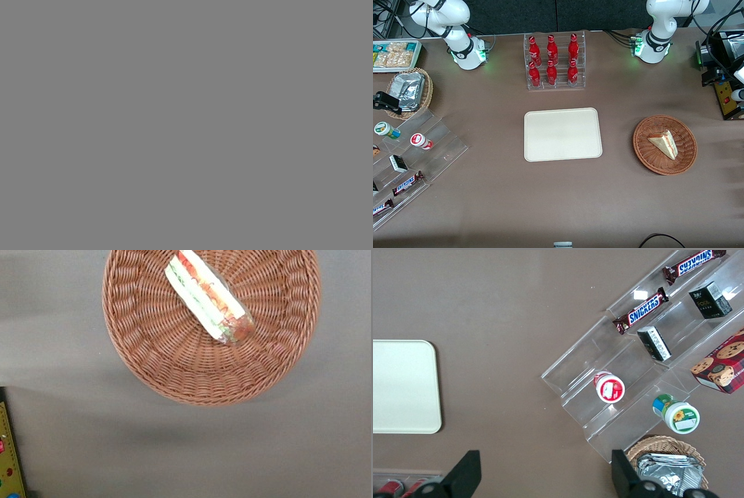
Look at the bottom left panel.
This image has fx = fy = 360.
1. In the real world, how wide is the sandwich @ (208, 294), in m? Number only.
0.052
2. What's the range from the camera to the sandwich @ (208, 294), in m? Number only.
0.437
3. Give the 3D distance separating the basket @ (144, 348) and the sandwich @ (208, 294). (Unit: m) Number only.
0.147
